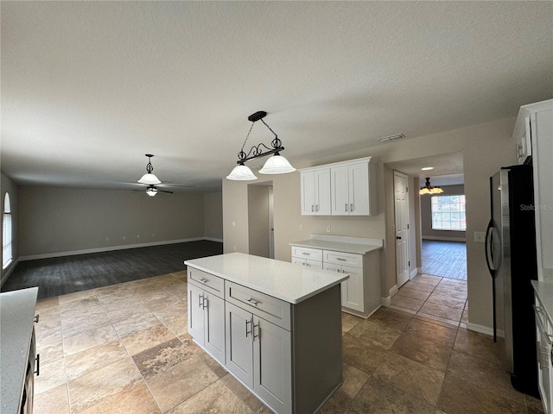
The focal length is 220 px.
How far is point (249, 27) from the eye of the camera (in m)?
1.21

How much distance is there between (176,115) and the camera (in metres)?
2.31

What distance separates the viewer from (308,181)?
399cm

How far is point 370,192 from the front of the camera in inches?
130

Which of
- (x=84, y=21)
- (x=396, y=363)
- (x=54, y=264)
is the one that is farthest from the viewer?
(x=54, y=264)

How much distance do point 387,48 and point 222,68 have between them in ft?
3.56

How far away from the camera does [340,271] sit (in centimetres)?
322

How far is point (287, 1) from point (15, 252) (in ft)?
32.6

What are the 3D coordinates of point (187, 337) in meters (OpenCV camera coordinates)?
(-1.10, 1.61, 2.75)

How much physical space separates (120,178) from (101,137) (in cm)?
406

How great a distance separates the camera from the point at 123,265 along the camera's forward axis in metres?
6.64

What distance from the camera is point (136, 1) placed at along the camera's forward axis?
3.45 feet

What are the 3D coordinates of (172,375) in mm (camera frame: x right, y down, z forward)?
(-983, 1595, 2111)

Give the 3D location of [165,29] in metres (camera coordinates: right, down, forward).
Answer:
(-0.61, -0.97, 1.22)

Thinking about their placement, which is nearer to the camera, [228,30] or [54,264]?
[228,30]

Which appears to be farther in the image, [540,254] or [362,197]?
[362,197]

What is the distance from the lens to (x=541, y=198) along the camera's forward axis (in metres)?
1.73

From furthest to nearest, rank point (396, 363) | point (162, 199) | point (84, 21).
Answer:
point (162, 199)
point (396, 363)
point (84, 21)

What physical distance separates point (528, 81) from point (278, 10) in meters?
2.13

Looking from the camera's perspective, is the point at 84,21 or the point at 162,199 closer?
the point at 84,21

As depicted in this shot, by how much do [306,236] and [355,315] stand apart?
5.51ft

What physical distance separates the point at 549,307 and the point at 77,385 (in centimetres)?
363

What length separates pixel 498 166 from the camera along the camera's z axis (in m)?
2.61
